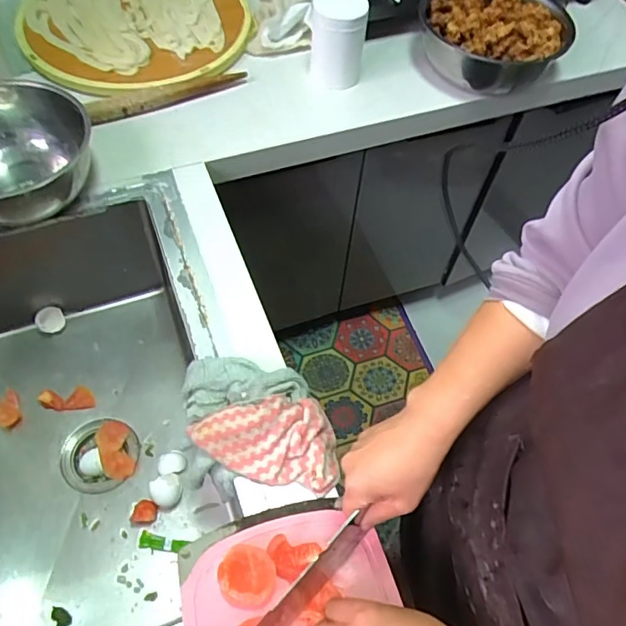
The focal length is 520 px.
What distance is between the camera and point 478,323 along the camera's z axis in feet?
1.40

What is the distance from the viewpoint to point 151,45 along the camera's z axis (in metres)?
0.89

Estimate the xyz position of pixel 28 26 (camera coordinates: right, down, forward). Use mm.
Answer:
(-475, -479, 887)

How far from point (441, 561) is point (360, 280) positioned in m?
0.90

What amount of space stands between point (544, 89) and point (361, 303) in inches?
26.74

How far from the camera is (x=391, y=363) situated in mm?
1448

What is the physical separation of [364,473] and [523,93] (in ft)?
2.54

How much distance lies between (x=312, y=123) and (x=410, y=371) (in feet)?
2.61

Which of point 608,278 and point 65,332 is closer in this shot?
point 608,278

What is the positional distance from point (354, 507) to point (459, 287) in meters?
1.22

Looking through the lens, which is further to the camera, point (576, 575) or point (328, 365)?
point (328, 365)

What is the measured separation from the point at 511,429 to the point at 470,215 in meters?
0.92

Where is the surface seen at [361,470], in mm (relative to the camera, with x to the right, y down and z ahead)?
(41, 131, 424)

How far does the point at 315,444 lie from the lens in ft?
1.82

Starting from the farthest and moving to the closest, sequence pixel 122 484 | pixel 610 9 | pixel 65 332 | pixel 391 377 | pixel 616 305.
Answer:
pixel 391 377 → pixel 610 9 → pixel 65 332 → pixel 122 484 → pixel 616 305

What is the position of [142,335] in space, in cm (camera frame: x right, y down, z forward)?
(-28.4, 3.9, 86.9)

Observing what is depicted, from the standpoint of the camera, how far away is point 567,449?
0.864 feet

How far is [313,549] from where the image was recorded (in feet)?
1.63

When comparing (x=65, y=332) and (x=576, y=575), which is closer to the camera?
(x=576, y=575)

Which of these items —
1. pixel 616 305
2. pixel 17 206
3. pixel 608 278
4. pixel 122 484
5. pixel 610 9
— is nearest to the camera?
pixel 616 305

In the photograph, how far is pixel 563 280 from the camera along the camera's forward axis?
0.37 m

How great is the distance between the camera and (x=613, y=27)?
1041 millimetres

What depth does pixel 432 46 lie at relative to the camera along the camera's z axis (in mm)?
886
